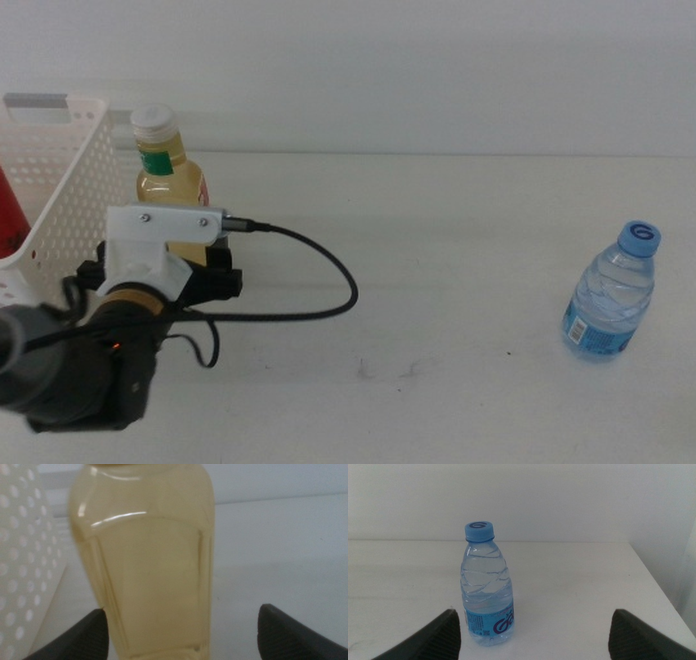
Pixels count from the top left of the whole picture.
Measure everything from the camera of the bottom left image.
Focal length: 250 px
Relative to my gripper, is the yellow bottle at pixel (147, 562) on the left or the right?
Answer: For alignment with the yellow bottle at pixel (147, 562), the direction of travel is left.
Estimate how much forward motion is left before the fingertips draw even with the yellow bottle at pixel (147, 562).
Answer: The approach-axis offset between the TCP and the yellow bottle at pixel (147, 562) is 15.7 cm.
